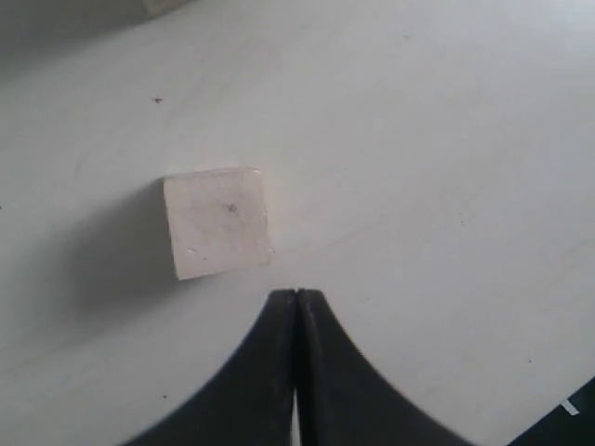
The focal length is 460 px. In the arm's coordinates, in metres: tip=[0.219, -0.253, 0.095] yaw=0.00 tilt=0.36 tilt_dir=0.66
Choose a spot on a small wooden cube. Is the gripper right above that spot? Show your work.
Small wooden cube: at (216, 206)
Spot straight below the gripper: (250, 256)
Error right in the picture ≈ -0.013 m
Error up in the picture ≈ 0.021 m
Picture right, in the arm's axes = (cos(yaw), sin(yaw)) = (cos(0.00), sin(0.00)) = (1.000, 0.000)
Picture up, in the arm's axes = (-sin(yaw), cos(yaw)) = (0.000, 1.000)
Move = error right × picture right + error up × picture up = -0.013 × (1.000, 0.000) + 0.021 × (0.000, 1.000) = (-0.013, 0.021) m
Goal = tip + move = (0.219, -0.253) + (-0.013, 0.021) = (0.206, -0.232) m
Distance to move = √((-0.013)² + 0.021²) = 0.025 m
Lined up (within 0.02 m)? 0.025 ≥ 0.02, so no
